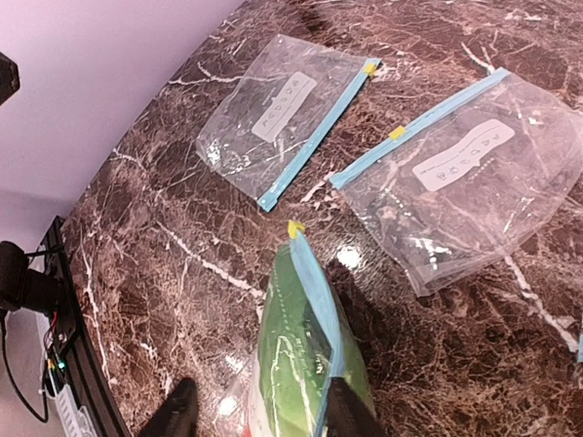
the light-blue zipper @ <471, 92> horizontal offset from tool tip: right: 183mm
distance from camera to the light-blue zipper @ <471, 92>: 238mm
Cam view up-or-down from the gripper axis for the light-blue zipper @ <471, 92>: up
